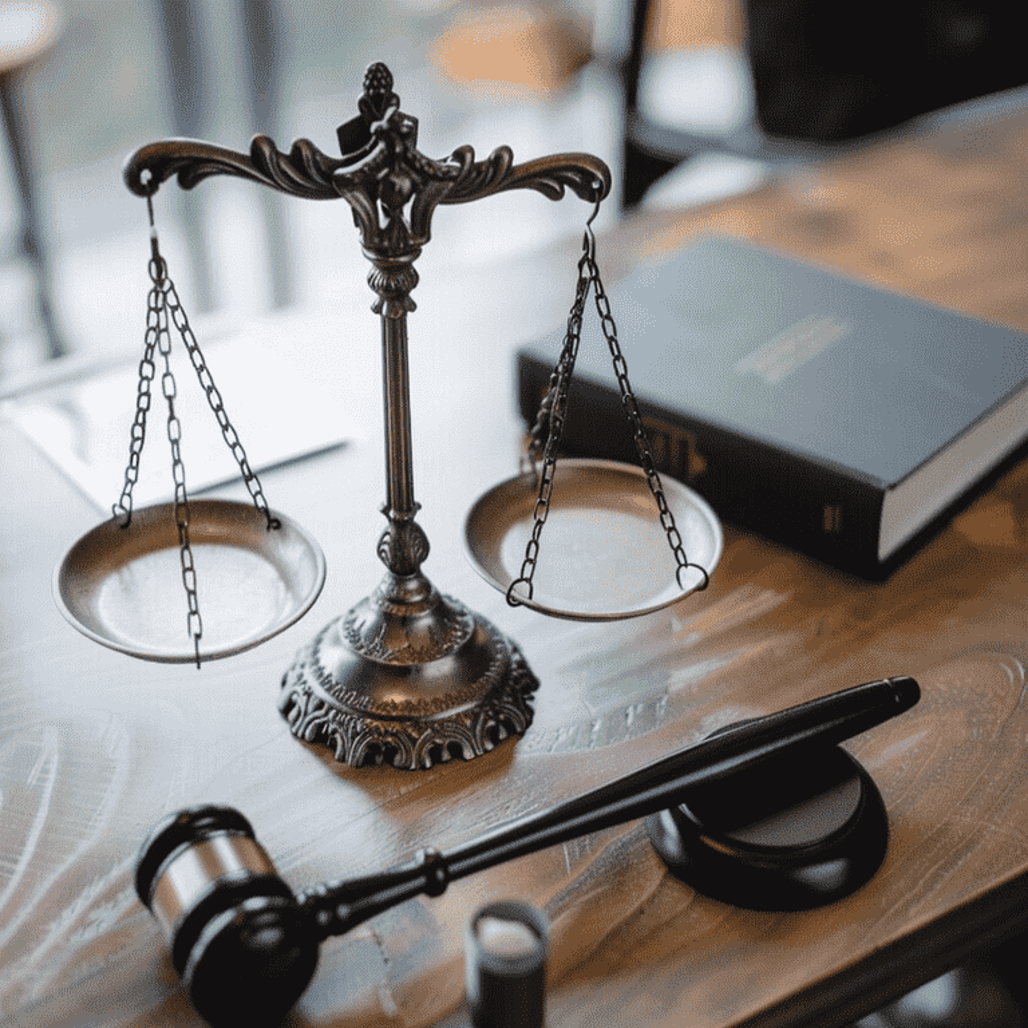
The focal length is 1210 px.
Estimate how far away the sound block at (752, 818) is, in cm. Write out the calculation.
Edge pixels: (669, 870), (882, 797)
Physical size ≈ 11.3 cm
Size in the image = √((882 - 669)² + (870 - 797)²) = 225 px
Depth = focal length · physical size / size in the image = 1210 · 11.3 / 225 = 60.8 cm
